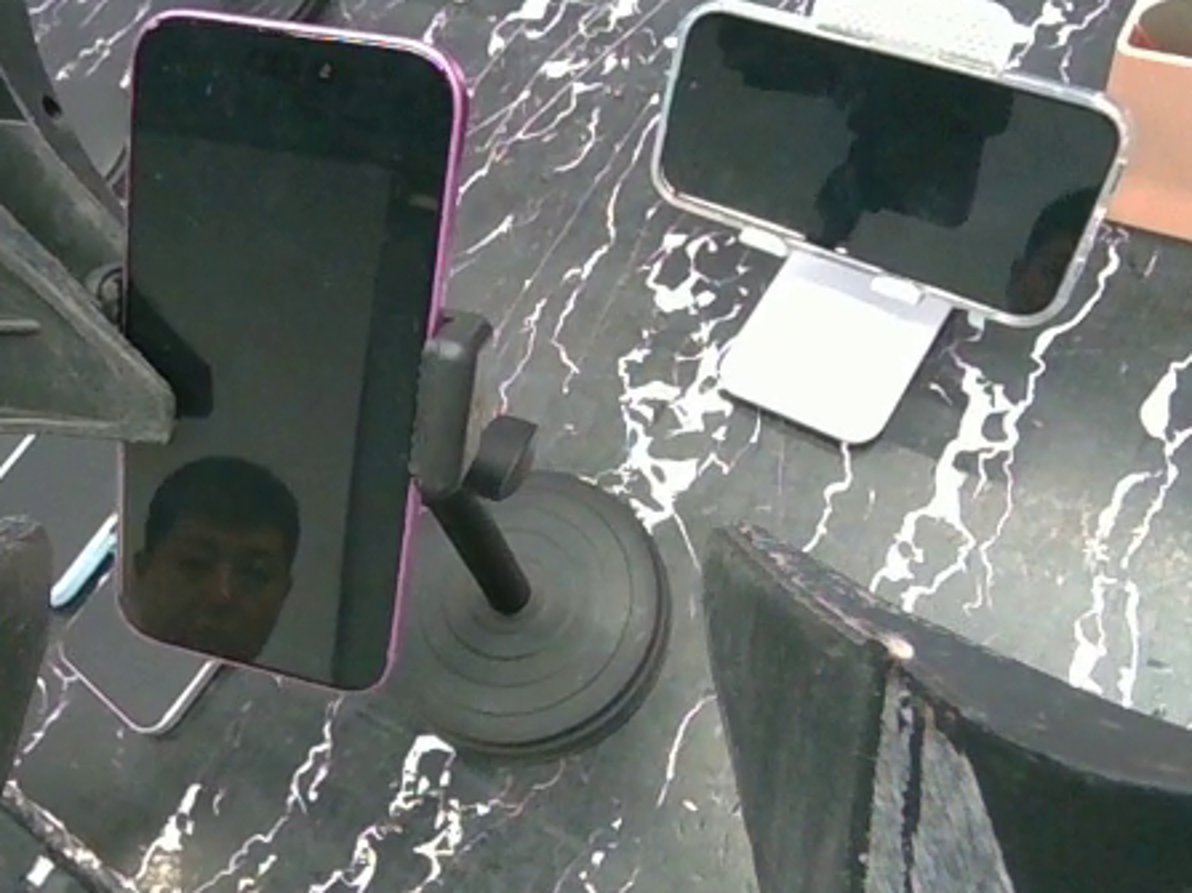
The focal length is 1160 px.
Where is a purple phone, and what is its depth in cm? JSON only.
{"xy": [300, 123], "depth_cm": 23.1}
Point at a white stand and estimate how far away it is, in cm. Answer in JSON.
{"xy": [841, 331], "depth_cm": 45.1}
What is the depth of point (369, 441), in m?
0.247
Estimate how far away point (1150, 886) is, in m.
0.059
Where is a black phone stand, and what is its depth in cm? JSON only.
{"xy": [534, 625], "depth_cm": 42.6}
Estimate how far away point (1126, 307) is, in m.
0.428
